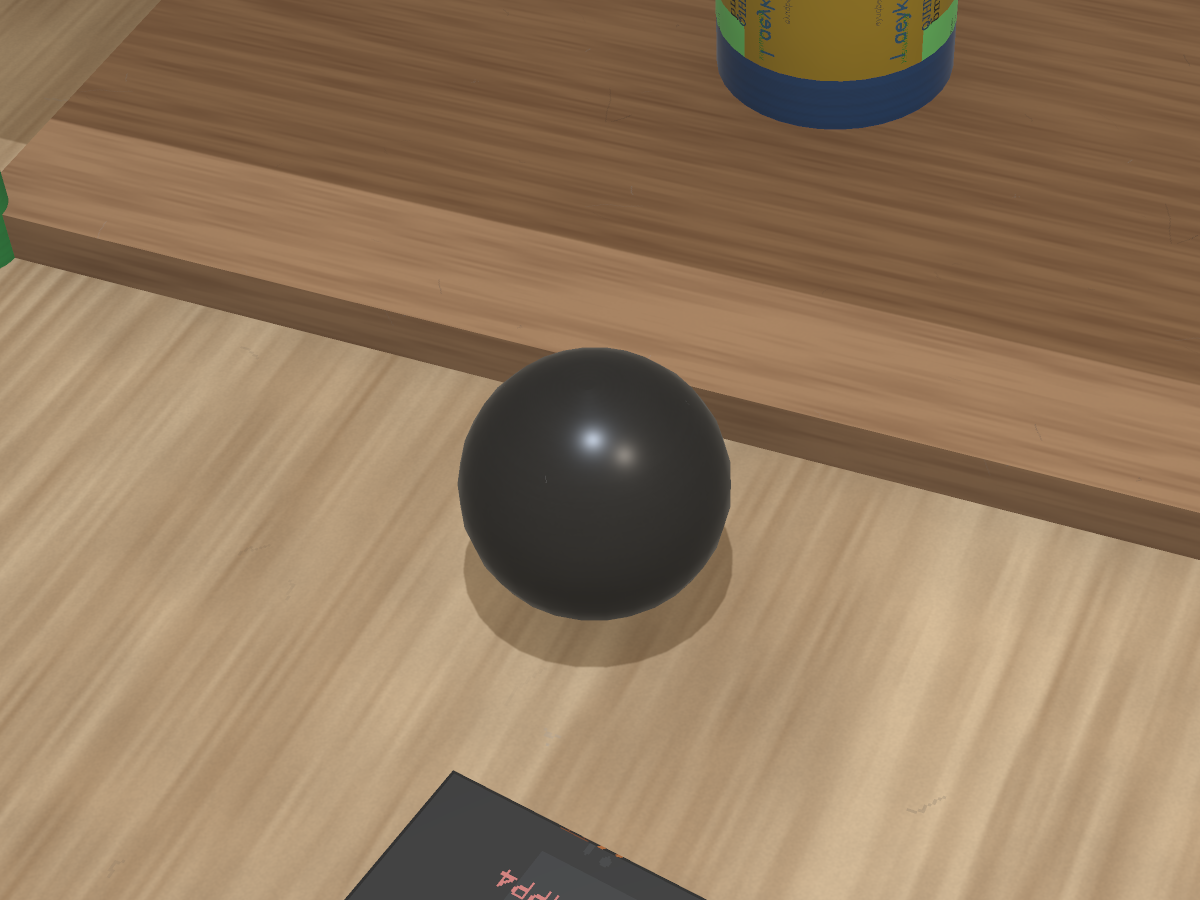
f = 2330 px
**How far does the camera sit from the ball at <594, 484> (inches)?**
17.9 inches

**closer to camera: point <702, 525> or point <885, 121>?**
Point <702, 525>

**Tell me the distance from the viewpoint to point <276, 405>. Give it in inches.**
21.5 inches

**In this picture, how far from the camera is point <522, 169> (inches)?**
22.9 inches

**depth of point <529, 249>
Give it in inches.**
22.1 inches

